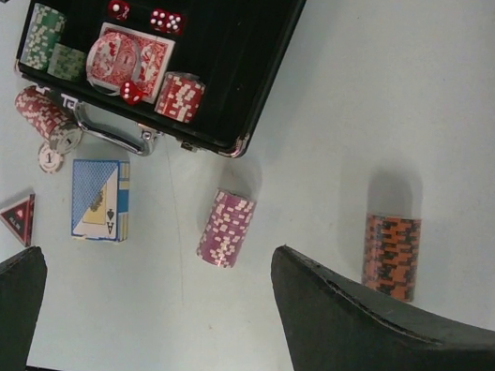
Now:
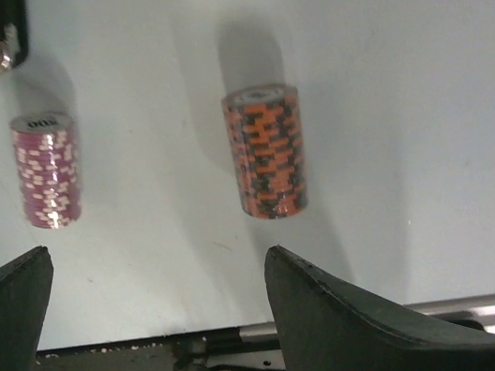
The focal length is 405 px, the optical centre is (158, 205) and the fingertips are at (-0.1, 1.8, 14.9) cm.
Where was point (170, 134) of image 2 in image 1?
[318, 229]
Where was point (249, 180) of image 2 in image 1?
[375, 267]
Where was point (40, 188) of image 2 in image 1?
[222, 234]
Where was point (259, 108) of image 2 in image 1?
[395, 220]
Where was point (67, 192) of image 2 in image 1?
[236, 244]
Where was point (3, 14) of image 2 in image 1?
[248, 126]
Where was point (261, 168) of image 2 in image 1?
[386, 260]
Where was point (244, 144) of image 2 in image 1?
[378, 241]
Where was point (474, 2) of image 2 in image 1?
out of view
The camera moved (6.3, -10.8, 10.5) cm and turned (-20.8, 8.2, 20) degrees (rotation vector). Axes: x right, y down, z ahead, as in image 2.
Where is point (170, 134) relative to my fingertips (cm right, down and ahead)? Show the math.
In image 1: (318, 229)
Lens distortion: small
With the camera's turn undone = (318, 229) rotated by (20.8, -8.2, -20) degrees = (236, 34)
Disparity in y = 34 - 134 = -100 px
Pixels from centre = 34 - 205 = -171 px
Depth = (focal length · move down - pixels from centre · move ahead) / disparity = (405 · (-10.8) - (-171) · 10.5) / (-100) = (-4374 - (-1795.5)) / (-100) = -2578.5 / (-100) = 25.8 cm
Right of the camera = (x - centre x) · depth / focal length = (170 - 158) · 25.8 / 405 = 0.8 cm
Down from the camera = (y - centre y) · depth / focal length = (134 - 205) · 25.8 / 405 = -4.5 cm
From the fingertips = (right, down, depth) - fingertips = (0.8, -4.5, 25.8) - (-0.1, 1.8, 14.9) = (0.9, -6.3, 10.9) cm
Between the fingers? no
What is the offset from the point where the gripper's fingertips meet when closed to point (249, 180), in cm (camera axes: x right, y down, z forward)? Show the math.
In image 1: (375, 267)
Lens distortion: small
With the camera's turn undone = (375, 267) rotated by (20.8, -8.2, -20) degrees = (295, 54)
Disparity in y = 54 - 180 = -126 px
Pixels from centre = 54 - 205 = -151 px
Depth = (focal length · move down - pixels from centre · move ahead) / disparity = (405 · (-10.8) - (-151) · 10.5) / (-126) = (-4374 - (-1585.5)) / (-126) = -2788.5 / (-126) = 22.1 cm
Right of the camera = (x - centre x) · depth / focal length = (249 - 158) · 22.1 / 405 = 5.0 cm
Down from the camera = (y - centre y) · depth / focal length = (180 - 205) · 22.1 / 405 = -1.4 cm
From the fingertips = (right, down, depth) - fingertips = (5.0, -1.4, 22.1) - (-0.1, 1.8, 14.9) = (5.1, -3.2, 7.2) cm
Between the fingers? no
